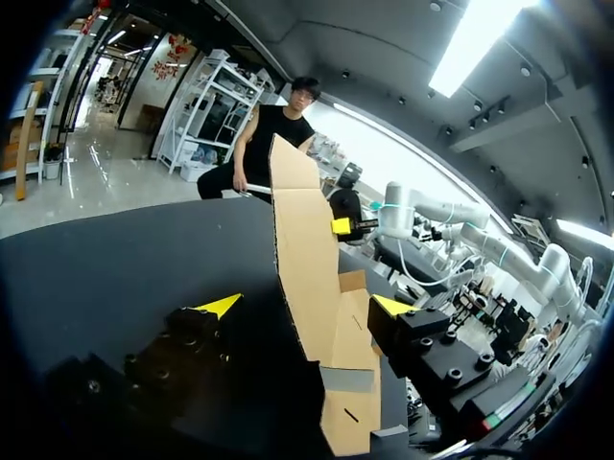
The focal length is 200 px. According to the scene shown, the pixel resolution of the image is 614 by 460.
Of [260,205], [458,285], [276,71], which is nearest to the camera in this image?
[260,205]

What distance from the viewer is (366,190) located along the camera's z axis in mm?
4691

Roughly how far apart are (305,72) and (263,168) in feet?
14.25

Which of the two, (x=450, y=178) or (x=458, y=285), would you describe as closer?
(x=458, y=285)

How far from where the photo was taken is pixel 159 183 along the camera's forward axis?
196.0cm

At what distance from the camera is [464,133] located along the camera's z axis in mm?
2782

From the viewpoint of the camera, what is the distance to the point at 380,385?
0.25m

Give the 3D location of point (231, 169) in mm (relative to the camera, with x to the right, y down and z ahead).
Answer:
(-498, -362, 1209)

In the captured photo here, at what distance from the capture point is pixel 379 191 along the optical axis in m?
4.69

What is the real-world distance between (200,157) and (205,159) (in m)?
0.12

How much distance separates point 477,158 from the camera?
348.0 cm

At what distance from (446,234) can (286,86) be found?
513.1cm

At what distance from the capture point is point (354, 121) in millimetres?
4602

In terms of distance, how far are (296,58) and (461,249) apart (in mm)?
4802

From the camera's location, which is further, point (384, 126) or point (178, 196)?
point (384, 126)

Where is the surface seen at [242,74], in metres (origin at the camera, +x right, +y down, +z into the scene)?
(-1.077, -2.447, 2.482)

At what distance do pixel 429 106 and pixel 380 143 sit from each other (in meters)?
1.63

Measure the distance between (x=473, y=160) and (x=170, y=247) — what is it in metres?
5.58

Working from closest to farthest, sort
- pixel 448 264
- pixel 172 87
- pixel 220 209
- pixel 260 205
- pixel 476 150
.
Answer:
pixel 220 209 < pixel 260 205 < pixel 448 264 < pixel 172 87 < pixel 476 150

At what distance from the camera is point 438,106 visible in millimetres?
2866

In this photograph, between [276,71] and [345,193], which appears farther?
[276,71]

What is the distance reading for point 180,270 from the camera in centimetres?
28.5

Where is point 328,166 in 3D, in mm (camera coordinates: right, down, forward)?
(496, -1479, 4925)
